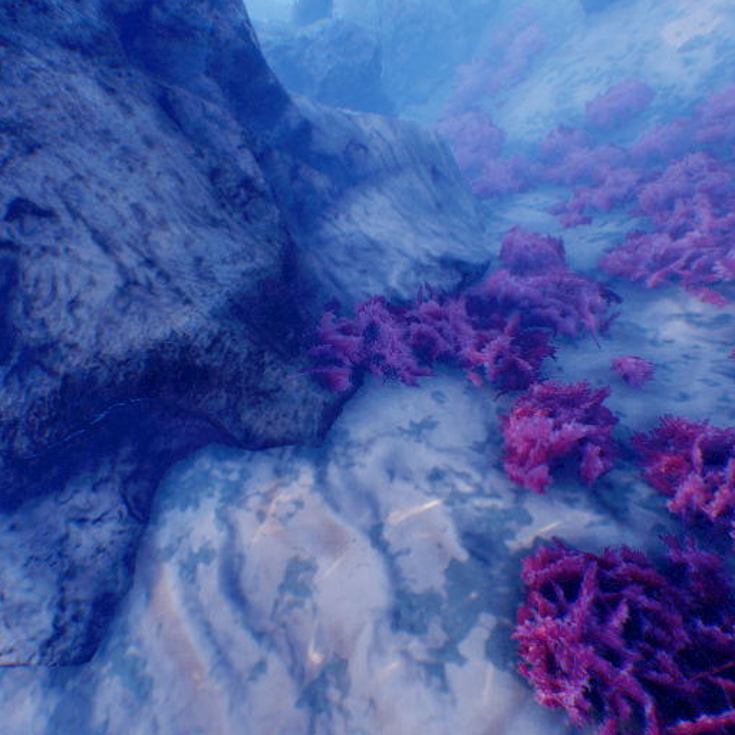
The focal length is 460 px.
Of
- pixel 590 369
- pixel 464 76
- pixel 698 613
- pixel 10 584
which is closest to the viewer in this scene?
pixel 698 613

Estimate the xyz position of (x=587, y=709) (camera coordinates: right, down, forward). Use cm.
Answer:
(135, 210, 284)

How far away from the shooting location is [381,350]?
17.1 feet

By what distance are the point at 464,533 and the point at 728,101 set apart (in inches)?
380

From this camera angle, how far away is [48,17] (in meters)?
3.86

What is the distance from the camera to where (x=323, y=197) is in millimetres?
7256

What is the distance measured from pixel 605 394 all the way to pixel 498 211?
6.62 meters

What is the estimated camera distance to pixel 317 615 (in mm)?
3862

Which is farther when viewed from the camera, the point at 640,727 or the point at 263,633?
the point at 263,633

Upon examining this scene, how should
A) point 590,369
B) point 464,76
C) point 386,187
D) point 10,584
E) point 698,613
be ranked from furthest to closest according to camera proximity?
1. point 464,76
2. point 386,187
3. point 590,369
4. point 10,584
5. point 698,613

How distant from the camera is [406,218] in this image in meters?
7.61

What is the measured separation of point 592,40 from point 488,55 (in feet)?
13.0

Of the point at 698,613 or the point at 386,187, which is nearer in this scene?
the point at 698,613

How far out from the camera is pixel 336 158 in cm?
757

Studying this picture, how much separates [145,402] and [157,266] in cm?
145

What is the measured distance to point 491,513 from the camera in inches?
159

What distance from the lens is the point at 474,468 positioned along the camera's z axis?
437cm

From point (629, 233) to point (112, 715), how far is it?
8.42m

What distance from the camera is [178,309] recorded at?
13.2 ft

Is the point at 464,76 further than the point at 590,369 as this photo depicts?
Yes

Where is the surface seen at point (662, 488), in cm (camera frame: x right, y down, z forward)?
(247, 101, 385)

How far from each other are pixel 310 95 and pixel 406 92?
543cm

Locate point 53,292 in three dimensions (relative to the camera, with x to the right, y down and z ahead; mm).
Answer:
(-2677, -649, 3931)
